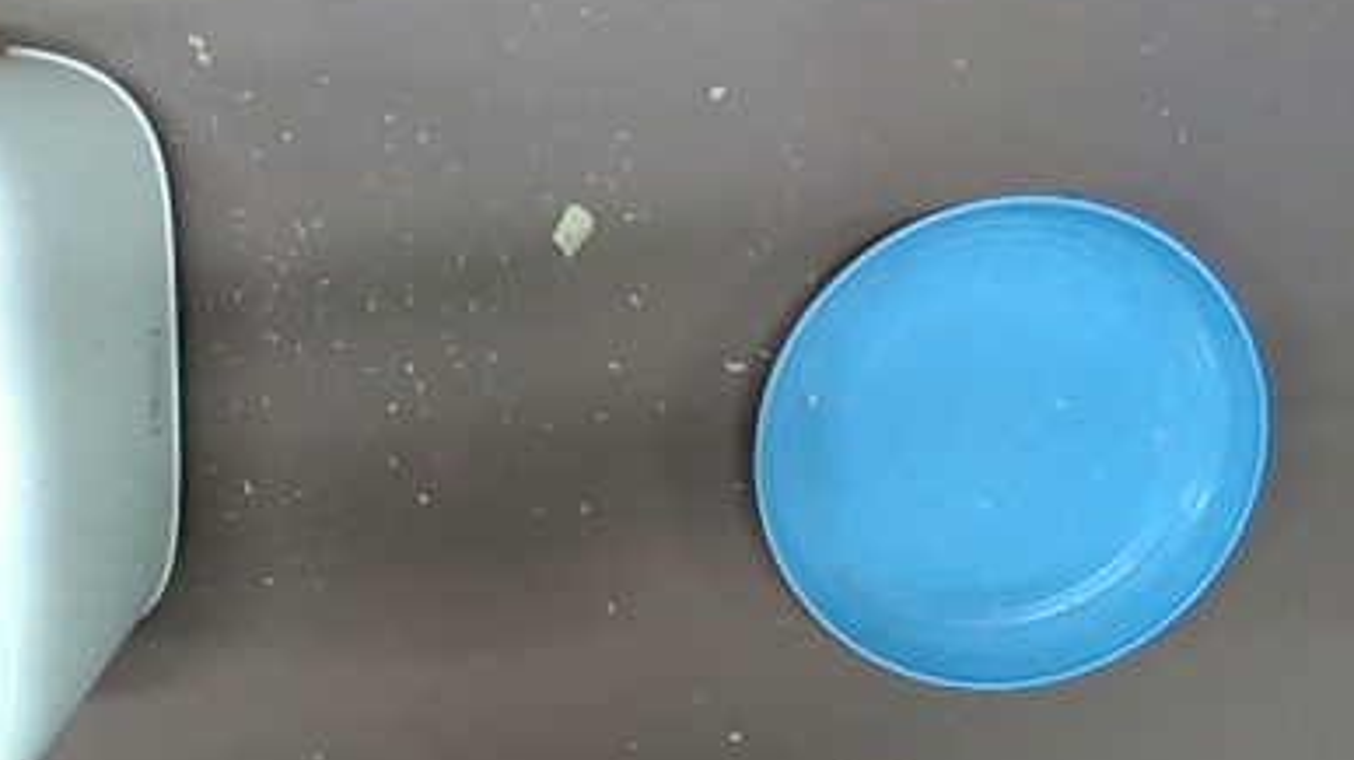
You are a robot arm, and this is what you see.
- Compared with panning right, does panning the camera left carry less or more chance of the blue plate @ 1019,443 blocking the middle of the view?
= less
- To slide the blue plate @ 1019,443 to the horizontal centre of the photo, which way should it move, right or left?
= left
